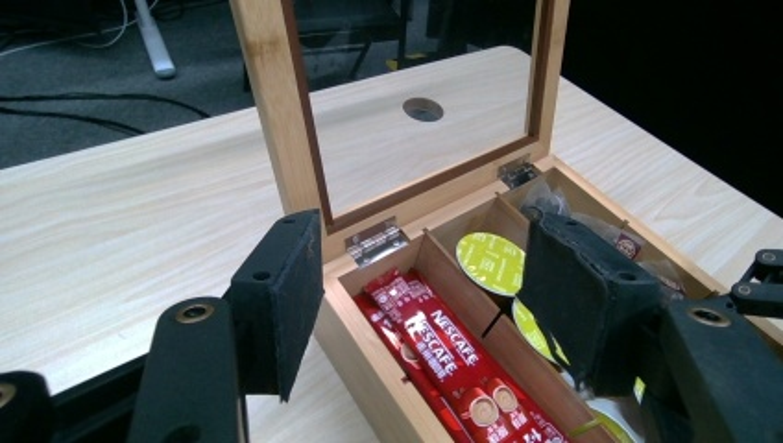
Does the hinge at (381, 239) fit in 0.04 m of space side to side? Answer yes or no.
Yes.
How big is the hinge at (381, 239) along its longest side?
Approximately 0.035 m.
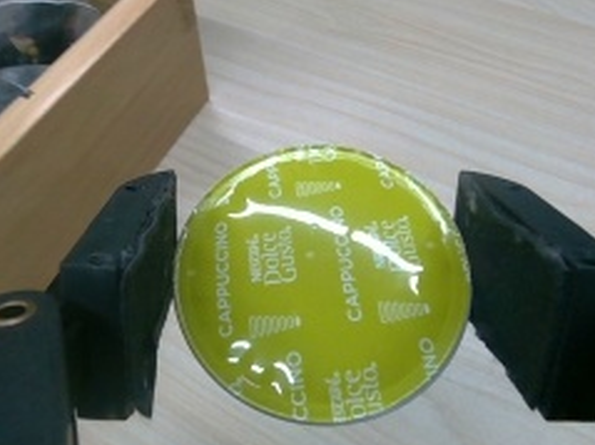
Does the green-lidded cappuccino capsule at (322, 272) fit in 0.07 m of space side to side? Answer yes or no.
Yes.
